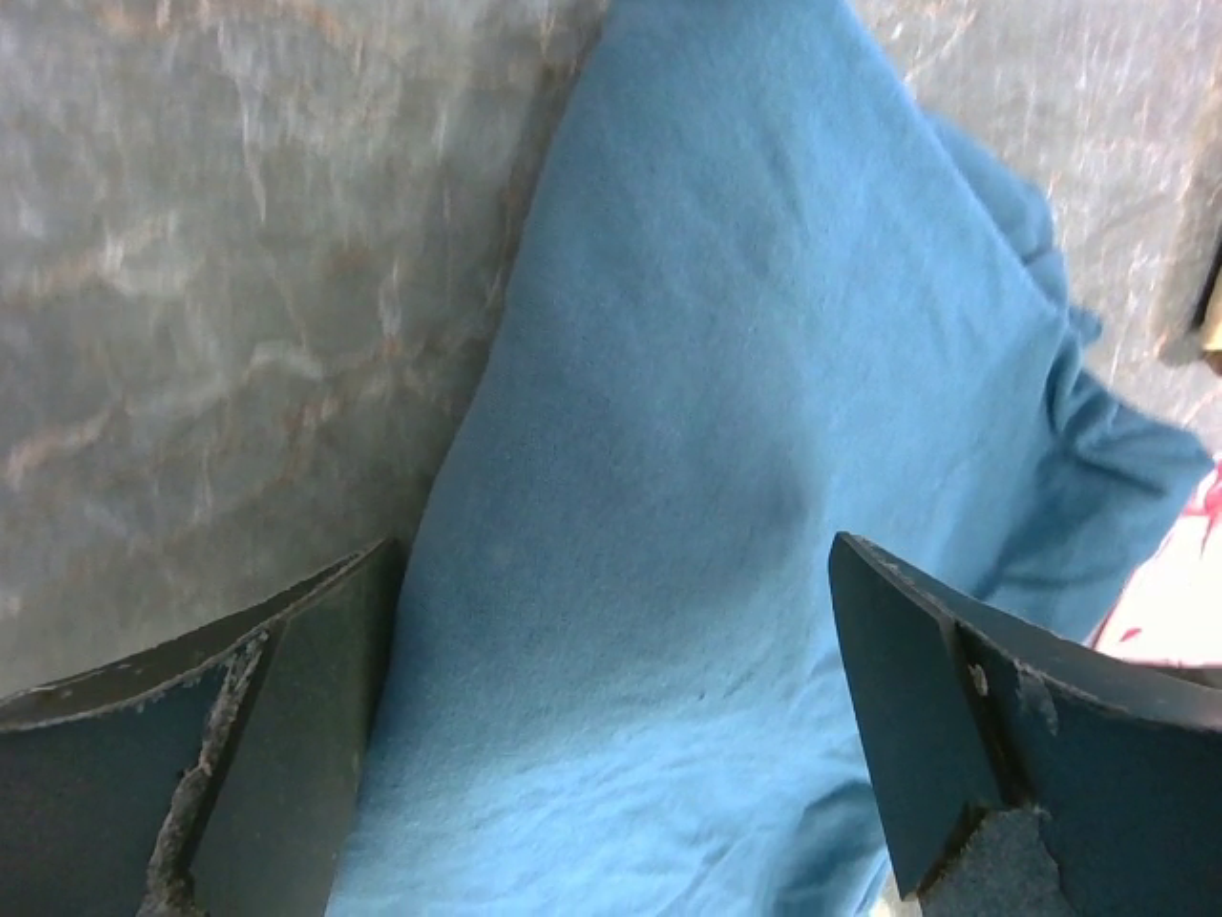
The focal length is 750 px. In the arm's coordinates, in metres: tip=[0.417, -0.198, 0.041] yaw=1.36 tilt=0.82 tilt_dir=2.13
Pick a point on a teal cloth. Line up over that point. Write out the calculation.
Teal cloth: at (791, 325)
Where the gripper would land: (613, 555)
Gap right in the picture ≈ 0.044 m
Gap up in the picture ≈ 0.041 m
Picture right, in the arm's axes = (cos(yaw), sin(yaw)) = (cos(1.36), sin(1.36)) = (0.209, 0.978)
Picture up, in the arm's axes = (-sin(yaw), cos(yaw)) = (-0.978, 0.209)
Move = gap right * picture right + gap up * picture up = 0.044 * (0.209, 0.978) + 0.041 * (-0.978, 0.209) = (-0.031, 0.052) m
Goal = tip + move = (0.417, -0.198) + (-0.031, 0.052) = (0.386, -0.146) m
Length of the move = sqrt((-0.031)^2 + 0.052^2) = 0.061 m
Lined up to begin with (within 0.02 m)? 0.061 >= 0.02, so no
